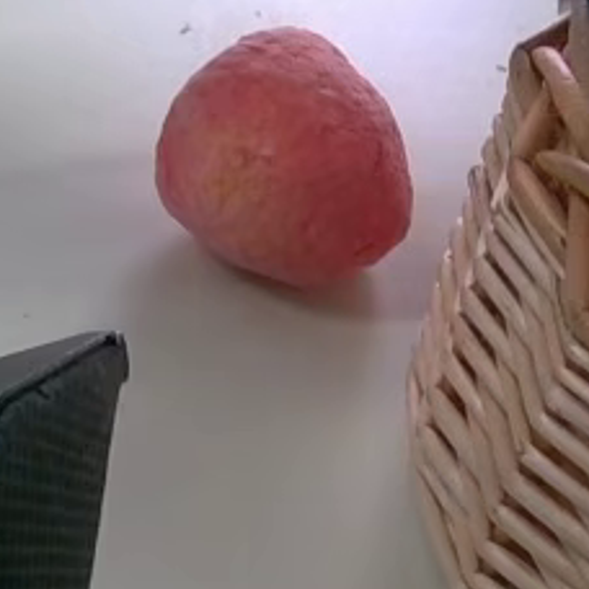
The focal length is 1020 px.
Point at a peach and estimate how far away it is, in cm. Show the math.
Position in the image: (277, 153)
Opposite edges: (196, 74), (379, 257)
Span in the image = √((379 − 196)² + (257 − 74)²) = 259 px
Real span ≈ 6.1 cm
Depth = focal length × real span / span in the image = 1020 × 6.1 / 259 = 24.0 cm
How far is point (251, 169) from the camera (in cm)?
23.6
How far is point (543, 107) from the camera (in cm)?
16.4
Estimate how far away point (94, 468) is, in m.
0.092
